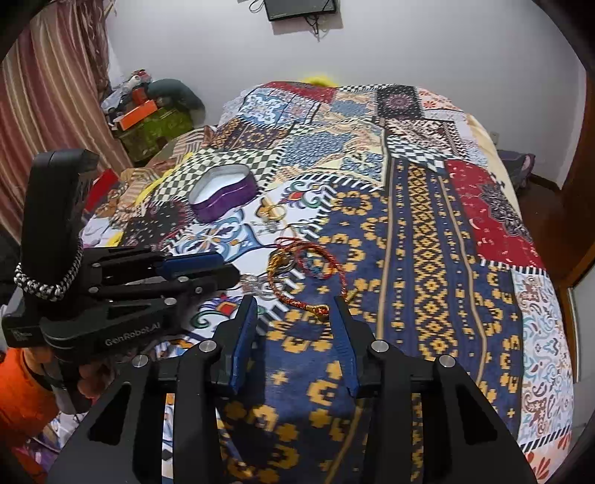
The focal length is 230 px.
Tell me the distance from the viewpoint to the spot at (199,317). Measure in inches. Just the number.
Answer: 5.3
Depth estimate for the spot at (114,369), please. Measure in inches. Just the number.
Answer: 2.9
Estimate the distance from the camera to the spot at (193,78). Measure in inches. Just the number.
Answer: 49.9
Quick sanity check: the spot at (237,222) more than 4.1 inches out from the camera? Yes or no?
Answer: Yes
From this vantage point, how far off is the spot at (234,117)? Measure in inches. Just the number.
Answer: 21.0
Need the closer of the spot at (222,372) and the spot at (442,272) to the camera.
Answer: spot at (222,372)
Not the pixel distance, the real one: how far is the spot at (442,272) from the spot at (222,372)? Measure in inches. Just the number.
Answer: 6.3
